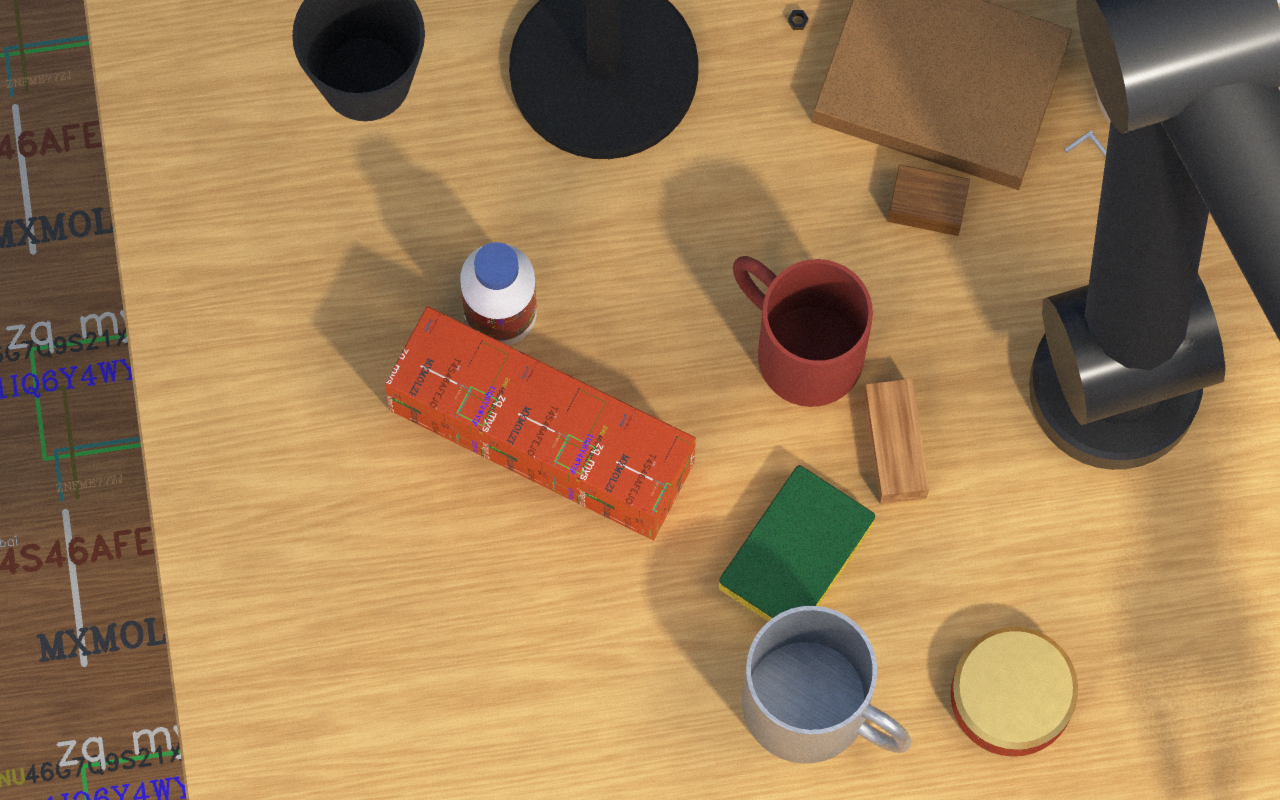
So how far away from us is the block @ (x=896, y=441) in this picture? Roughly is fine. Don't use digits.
Ten feet
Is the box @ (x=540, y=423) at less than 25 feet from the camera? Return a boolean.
True
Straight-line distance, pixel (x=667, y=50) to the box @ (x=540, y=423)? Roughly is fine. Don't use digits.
One foot
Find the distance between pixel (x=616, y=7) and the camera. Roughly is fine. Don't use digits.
Ten feet
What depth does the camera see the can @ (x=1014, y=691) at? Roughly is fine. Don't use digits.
Ten feet
